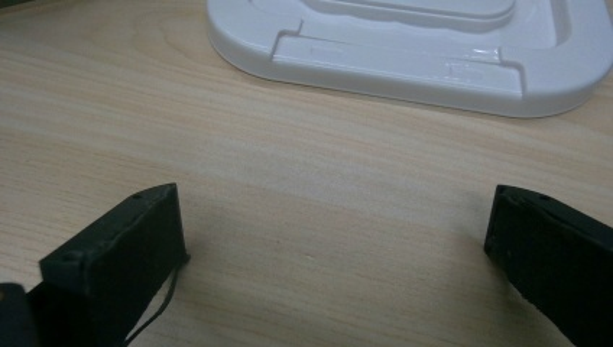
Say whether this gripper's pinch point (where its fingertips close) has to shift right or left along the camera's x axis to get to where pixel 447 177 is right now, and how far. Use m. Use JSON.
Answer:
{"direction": "right", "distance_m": 0.040}

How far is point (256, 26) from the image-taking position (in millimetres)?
126

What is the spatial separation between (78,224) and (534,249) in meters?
0.128

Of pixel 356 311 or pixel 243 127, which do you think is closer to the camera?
pixel 356 311

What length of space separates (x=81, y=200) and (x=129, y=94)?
46 mm

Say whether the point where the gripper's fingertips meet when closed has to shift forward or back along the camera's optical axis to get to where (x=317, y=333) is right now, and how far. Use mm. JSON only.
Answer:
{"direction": "back", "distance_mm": 26}

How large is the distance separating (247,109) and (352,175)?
1.90 inches

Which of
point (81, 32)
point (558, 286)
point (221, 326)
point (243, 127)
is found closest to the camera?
point (558, 286)

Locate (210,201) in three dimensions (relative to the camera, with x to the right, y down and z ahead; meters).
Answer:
(-0.032, 0.009, 0.105)

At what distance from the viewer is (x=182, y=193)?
0.348ft

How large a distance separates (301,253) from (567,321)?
64 millimetres

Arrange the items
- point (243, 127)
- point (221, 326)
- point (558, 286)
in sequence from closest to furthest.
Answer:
point (558, 286)
point (221, 326)
point (243, 127)

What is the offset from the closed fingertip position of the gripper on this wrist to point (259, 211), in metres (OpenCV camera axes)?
(-0.024, 0.004, -0.009)

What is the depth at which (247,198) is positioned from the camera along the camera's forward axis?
10.5 centimetres

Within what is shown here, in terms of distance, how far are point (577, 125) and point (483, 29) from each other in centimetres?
5.3

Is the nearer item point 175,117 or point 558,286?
point 558,286

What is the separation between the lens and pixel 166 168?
11.0cm

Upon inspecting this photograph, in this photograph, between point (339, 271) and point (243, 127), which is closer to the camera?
point (339, 271)

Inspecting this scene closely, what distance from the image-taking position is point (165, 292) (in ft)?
0.298

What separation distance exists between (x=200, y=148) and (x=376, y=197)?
65 millimetres

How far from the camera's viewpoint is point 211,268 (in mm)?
95

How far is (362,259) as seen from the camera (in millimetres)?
96

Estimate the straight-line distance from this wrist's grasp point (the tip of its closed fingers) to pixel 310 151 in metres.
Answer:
0.018

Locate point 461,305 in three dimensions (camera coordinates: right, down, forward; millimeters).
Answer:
(45, 38, 90)

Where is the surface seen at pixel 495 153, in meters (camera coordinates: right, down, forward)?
(0.069, -0.007, 0.113)

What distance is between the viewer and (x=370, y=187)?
107mm

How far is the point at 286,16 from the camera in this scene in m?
0.129
